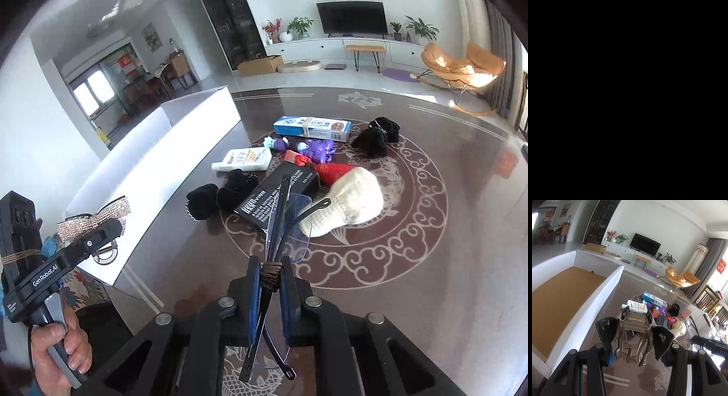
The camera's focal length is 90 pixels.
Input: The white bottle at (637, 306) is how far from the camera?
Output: 38.2cm
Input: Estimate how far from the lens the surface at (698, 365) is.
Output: 4.4cm
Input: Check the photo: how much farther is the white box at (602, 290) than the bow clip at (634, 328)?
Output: 14.7cm
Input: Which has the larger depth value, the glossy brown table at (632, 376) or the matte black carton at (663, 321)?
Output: the matte black carton
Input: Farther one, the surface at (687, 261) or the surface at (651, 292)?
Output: the surface at (687, 261)
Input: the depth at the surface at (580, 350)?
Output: 18.7cm
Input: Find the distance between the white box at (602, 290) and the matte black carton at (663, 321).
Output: 25.1cm
